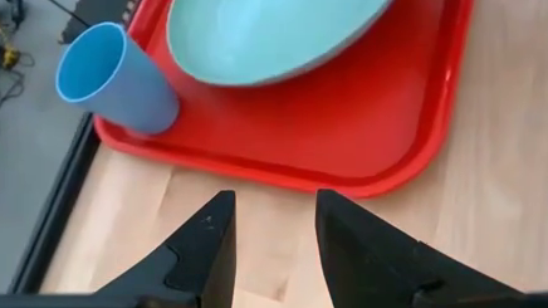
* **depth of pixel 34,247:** 39.2 centimetres.
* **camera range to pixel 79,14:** 209.4 centimetres.
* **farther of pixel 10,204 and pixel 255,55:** Pixel 10,204.
